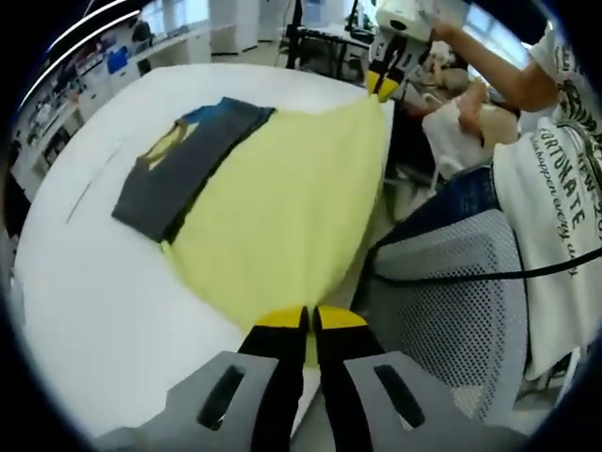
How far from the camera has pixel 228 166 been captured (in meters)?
0.280

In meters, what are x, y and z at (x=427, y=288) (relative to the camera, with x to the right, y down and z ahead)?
(0.113, 0.064, 0.159)

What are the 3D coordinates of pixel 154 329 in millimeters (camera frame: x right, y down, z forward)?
(-196, 136, 167)

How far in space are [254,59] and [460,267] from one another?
11.909ft

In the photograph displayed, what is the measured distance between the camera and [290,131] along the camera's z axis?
0.318m

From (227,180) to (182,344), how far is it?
0.230m

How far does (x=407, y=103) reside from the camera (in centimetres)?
116.3

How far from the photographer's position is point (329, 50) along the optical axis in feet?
4.902

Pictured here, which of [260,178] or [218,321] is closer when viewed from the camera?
[218,321]

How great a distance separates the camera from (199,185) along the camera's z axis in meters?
0.258

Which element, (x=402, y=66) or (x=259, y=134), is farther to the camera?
(x=259, y=134)

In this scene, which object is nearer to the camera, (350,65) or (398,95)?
(398,95)

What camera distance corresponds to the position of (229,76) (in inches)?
18.36

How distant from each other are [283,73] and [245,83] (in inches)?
5.33

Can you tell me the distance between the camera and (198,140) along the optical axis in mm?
294

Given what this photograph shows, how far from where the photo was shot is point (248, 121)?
0.329m

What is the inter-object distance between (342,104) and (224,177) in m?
0.335

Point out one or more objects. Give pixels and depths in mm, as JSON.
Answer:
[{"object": "yellow garment", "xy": [282, 198], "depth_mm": 247}, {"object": "dark folded garment", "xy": [183, 160], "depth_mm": 271}]
